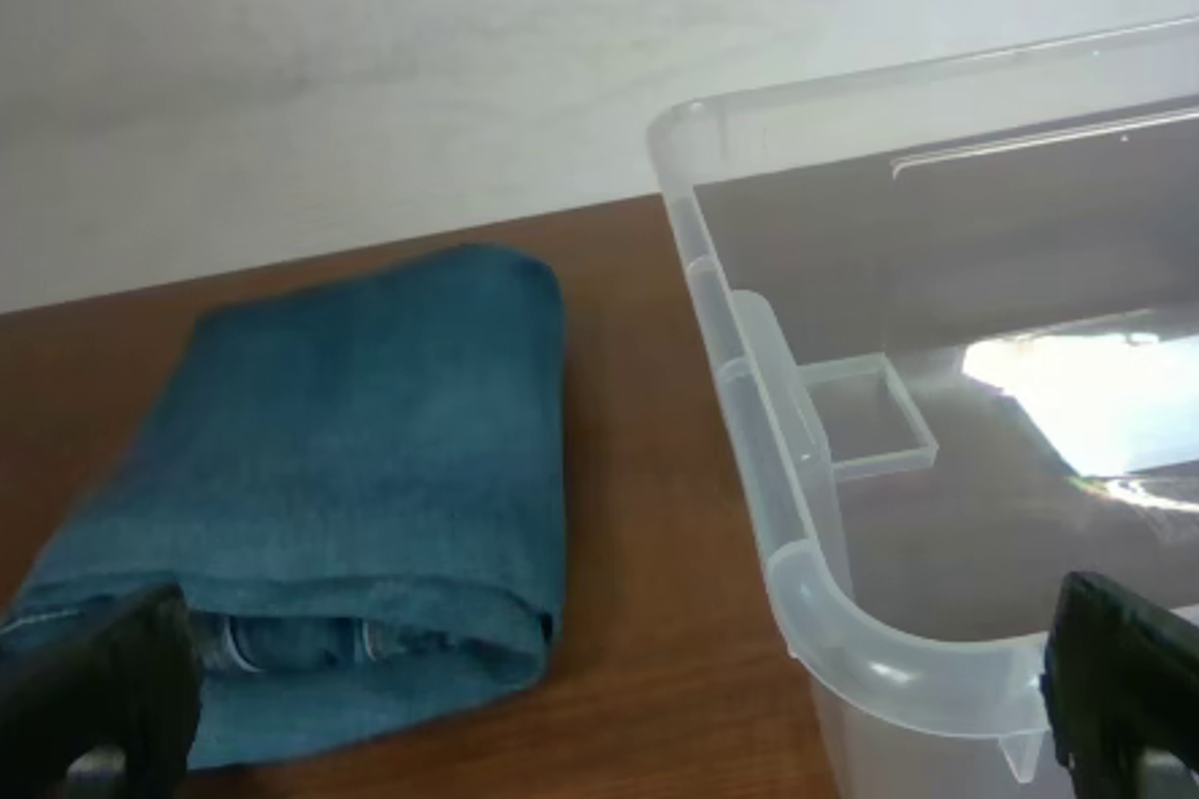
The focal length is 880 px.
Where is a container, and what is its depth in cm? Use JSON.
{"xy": [1089, 261], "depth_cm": 39.1}
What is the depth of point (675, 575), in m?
0.322
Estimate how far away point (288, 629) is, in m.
0.287
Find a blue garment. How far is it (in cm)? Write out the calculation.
Position in the image: (331, 491)
Edge pixels: (17, 595), (562, 454)
Size in the image = √((562 − 17)² + (595 − 454)²) = 563 px
Physical size ≈ 19.2 cm
Depth = focal length × physical size ÷ size in the image = 880 × 19.2 ÷ 563 = 30.0 cm
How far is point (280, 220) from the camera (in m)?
0.621
